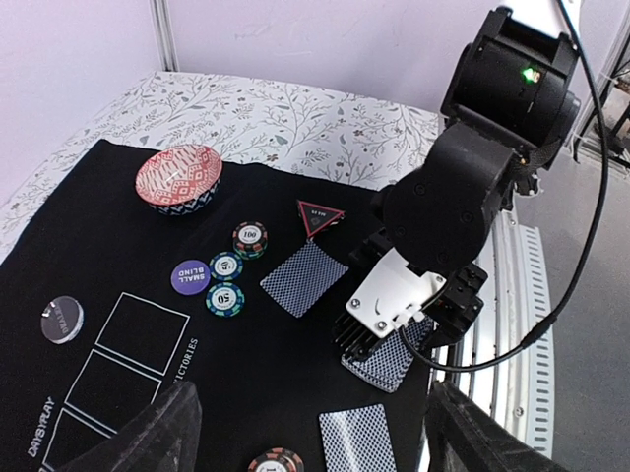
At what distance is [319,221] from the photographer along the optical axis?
41.7 centimetres

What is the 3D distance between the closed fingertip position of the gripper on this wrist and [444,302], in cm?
18.4

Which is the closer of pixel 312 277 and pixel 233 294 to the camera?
pixel 233 294

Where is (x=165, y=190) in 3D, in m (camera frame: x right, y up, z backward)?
(-0.204, 0.058, -0.436)

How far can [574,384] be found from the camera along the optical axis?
0.933 ft

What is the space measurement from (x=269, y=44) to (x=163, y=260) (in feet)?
1.85

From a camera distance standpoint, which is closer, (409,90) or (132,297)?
(132,297)

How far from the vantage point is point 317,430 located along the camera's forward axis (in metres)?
0.27

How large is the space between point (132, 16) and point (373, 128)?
61.8cm

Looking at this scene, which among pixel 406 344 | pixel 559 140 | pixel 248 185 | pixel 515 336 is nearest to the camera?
pixel 559 140

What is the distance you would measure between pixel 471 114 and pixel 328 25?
572mm

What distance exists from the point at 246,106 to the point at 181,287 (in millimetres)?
398

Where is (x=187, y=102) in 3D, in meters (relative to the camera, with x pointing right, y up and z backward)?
(-0.256, 0.266, -0.623)

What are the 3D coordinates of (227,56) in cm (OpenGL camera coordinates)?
(-20.8, 43.4, -73.5)

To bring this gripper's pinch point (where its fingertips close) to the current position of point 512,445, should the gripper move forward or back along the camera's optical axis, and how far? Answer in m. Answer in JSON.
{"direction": "back", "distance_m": 0.039}

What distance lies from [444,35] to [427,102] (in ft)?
0.53

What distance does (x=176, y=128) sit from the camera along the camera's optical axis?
56.1 cm

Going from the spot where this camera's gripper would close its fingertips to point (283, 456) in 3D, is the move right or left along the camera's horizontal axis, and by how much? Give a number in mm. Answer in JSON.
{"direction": "left", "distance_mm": 24}

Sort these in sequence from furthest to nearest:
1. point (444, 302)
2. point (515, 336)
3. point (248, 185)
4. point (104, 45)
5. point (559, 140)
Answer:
point (104, 45) > point (248, 185) > point (515, 336) > point (444, 302) > point (559, 140)

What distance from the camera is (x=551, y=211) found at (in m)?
0.47

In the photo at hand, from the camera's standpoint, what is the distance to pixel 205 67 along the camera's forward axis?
773 mm

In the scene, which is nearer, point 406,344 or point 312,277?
point 406,344

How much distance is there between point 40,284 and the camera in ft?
1.11

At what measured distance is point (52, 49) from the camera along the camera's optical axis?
1.425 feet

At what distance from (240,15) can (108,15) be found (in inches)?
11.87

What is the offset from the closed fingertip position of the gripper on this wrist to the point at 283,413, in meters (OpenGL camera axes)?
(-0.026, -0.116, -0.185)

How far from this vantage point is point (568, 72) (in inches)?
5.67
